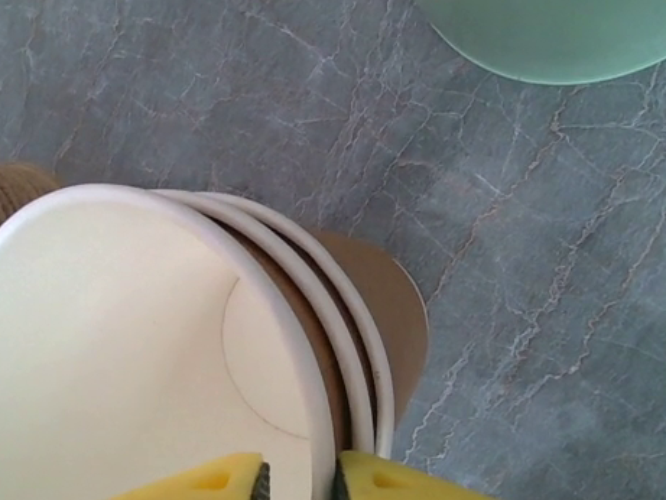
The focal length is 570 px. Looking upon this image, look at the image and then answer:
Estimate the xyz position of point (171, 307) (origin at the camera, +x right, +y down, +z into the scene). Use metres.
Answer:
(-0.044, 0.015, 0.150)

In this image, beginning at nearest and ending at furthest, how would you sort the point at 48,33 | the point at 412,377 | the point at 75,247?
the point at 75,247 → the point at 412,377 → the point at 48,33

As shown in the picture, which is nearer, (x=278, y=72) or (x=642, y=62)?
(x=642, y=62)

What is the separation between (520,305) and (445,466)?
0.203ft

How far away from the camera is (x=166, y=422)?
15.0 centimetres

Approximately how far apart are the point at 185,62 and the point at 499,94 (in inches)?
4.89

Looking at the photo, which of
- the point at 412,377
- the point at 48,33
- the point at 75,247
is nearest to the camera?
the point at 75,247

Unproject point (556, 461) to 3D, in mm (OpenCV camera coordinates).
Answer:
(72, 68, 183)

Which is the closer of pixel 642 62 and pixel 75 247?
pixel 75 247

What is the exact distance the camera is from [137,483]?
0.137m

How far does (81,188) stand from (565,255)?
143 millimetres

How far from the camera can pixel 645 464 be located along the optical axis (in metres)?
0.174

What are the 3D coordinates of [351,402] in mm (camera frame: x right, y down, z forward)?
(3, 26, 96)

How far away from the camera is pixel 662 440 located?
17.2 cm

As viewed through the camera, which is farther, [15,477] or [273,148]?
[273,148]

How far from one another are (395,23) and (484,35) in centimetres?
5.3

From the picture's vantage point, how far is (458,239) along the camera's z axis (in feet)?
0.628

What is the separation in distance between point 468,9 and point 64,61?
19.7 cm

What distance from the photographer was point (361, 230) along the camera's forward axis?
0.203 m

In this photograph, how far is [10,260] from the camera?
0.348 feet

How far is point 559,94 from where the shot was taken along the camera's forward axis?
7.01 inches

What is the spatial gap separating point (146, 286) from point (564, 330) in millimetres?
127

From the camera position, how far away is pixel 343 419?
9.5 cm
